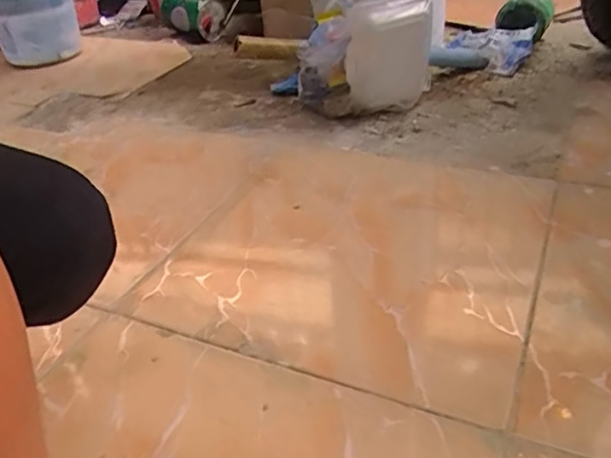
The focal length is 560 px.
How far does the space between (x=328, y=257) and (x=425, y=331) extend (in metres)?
0.142

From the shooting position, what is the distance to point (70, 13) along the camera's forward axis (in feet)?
4.276

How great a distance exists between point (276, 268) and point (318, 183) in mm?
183

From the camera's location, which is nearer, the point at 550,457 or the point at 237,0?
the point at 550,457

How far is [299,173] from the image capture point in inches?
31.39

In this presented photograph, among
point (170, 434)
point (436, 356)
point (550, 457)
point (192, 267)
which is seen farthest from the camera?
point (192, 267)

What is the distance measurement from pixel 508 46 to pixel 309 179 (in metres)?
0.594

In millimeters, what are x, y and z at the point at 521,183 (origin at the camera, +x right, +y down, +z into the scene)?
(290, -61, 740)

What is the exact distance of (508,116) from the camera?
899 millimetres

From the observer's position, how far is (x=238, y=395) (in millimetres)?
494

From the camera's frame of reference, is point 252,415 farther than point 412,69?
No

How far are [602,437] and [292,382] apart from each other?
0.253 metres

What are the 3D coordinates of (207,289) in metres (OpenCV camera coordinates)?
(-0.108, 0.067, 0.624)

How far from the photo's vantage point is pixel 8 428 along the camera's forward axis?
22.6 centimetres

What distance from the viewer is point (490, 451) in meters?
0.428

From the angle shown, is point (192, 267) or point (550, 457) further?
point (192, 267)

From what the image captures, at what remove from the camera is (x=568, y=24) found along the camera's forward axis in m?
1.293

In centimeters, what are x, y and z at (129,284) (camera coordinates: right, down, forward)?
(-20.0, 6.3, 64.4)

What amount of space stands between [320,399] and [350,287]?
0.461 ft

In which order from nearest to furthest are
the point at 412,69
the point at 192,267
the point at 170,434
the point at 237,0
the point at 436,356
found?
the point at 170,434 < the point at 436,356 < the point at 192,267 < the point at 412,69 < the point at 237,0

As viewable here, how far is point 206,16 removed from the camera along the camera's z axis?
1396 mm

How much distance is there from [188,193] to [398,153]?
0.322m

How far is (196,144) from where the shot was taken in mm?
920
